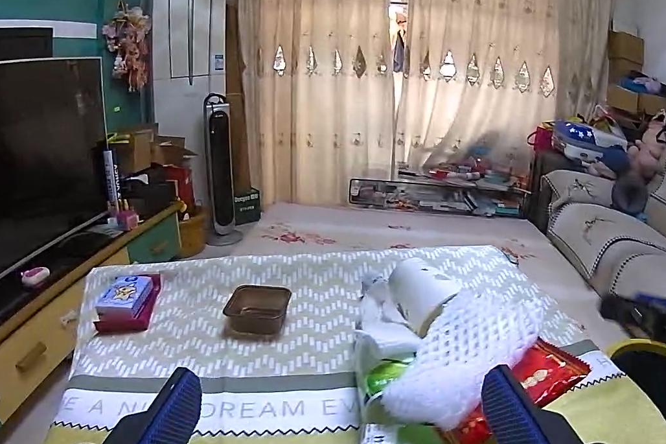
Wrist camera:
A string stretched from the red wrapper @ (x=547, y=370) to the brown tray @ (x=255, y=308) would measure twelve inches.
A grasp on the brown tray @ (x=255, y=308) requires a jaw opening of about three inches.
